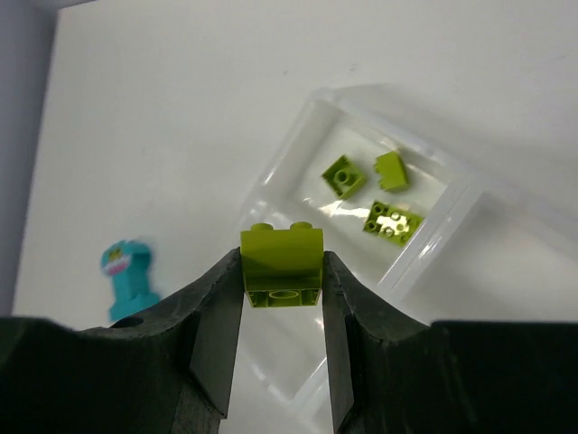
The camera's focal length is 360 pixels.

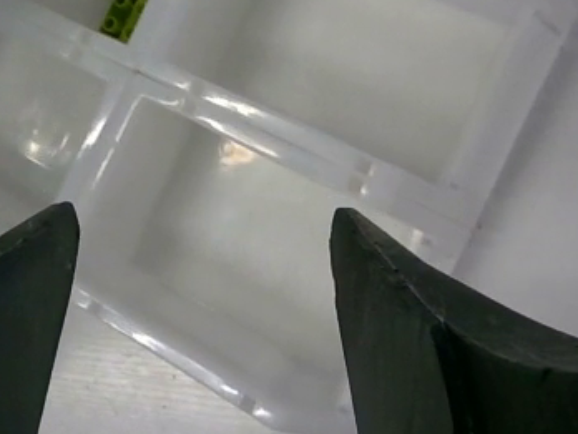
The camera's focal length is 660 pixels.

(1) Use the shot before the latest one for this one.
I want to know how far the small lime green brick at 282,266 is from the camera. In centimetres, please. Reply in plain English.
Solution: The image puts the small lime green brick at 282,266 at a depth of 13.9 centimetres.
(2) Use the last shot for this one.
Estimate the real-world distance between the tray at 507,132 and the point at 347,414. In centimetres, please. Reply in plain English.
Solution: The distance from the tray at 507,132 to the point at 347,414 is 15.8 centimetres.
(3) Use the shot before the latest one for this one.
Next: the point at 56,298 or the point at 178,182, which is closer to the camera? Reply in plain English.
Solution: Comparing the point at 56,298 and the point at 178,182, the smaller distance from the camera belongs to the point at 178,182.
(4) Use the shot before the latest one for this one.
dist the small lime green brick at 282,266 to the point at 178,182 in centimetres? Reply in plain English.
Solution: The actual distance between the small lime green brick at 282,266 and the point at 178,182 is close to 36.6 centimetres.
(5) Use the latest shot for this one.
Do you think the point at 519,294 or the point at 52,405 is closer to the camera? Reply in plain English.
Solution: Of the point at 519,294 and the point at 52,405, the one in front from the camera's view is the point at 519,294.
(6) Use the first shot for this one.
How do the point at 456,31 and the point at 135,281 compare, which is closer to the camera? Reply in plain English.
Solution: For the point at 456,31 versus the point at 135,281, closer to the camera is the point at 456,31.
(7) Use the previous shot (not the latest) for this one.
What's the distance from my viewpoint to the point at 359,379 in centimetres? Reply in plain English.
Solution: The point at 359,379 has a depth from the camera of 5.5 centimetres.
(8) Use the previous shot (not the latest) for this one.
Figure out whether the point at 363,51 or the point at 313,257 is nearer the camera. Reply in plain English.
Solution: For the point at 313,257 versus the point at 363,51, closer to the camera is the point at 313,257.
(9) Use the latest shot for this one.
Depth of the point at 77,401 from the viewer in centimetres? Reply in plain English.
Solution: The point at 77,401 lies at roughly 41.2 centimetres from the camera.
